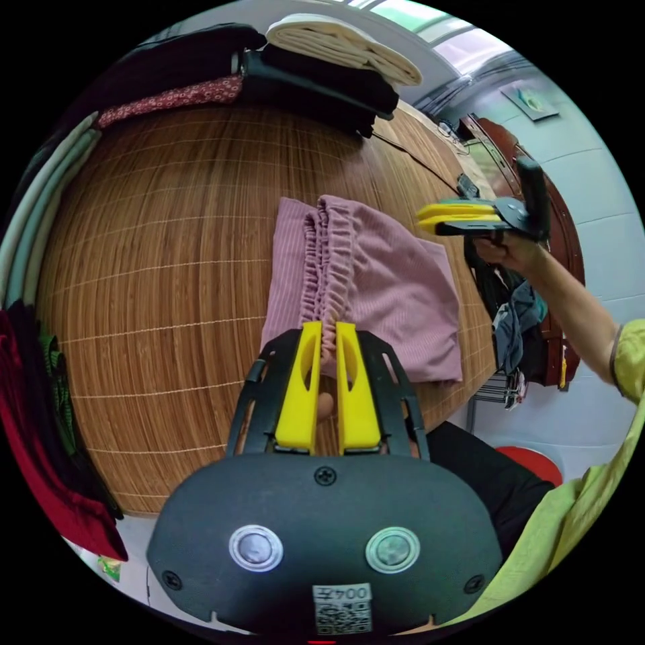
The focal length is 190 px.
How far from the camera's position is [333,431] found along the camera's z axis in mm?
278

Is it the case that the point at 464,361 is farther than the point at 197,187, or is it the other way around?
the point at 464,361

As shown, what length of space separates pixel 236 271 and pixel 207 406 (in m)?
0.189

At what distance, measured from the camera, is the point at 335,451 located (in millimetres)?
262

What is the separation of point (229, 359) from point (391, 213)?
0.464 metres

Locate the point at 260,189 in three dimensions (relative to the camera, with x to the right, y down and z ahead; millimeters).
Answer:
(-110, -240, 263)

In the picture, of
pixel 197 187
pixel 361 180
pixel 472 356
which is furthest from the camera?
pixel 472 356

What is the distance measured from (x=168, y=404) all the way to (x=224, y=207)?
29.8cm

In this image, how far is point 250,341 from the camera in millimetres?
246

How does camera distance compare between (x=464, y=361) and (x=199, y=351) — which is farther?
(x=464, y=361)

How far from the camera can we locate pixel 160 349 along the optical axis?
7.53 inches

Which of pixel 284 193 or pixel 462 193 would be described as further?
pixel 462 193

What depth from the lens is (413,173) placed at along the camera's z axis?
1.605ft

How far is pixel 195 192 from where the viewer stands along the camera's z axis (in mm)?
214

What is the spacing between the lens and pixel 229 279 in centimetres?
23.9

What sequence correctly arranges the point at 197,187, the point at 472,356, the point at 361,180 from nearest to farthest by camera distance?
the point at 197,187
the point at 361,180
the point at 472,356

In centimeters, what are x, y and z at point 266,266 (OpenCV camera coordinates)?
(-8.5, -9.2, 26.3)

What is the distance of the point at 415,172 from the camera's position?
1.629 feet

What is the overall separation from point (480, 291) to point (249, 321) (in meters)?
0.842

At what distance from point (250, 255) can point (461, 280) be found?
644mm

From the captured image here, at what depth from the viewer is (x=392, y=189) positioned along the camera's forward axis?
415 mm

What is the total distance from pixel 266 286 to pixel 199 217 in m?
0.156

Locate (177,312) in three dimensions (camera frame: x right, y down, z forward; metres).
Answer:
(-0.193, -0.021, 0.205)
